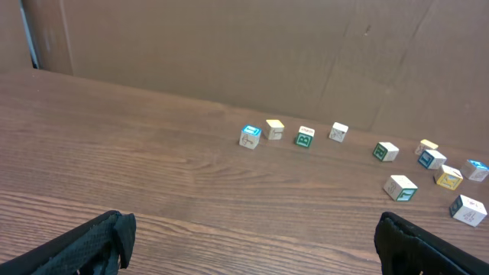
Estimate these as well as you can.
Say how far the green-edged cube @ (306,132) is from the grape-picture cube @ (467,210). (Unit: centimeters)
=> approx. 27.7 cm
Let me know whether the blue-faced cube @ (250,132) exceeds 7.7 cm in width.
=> no
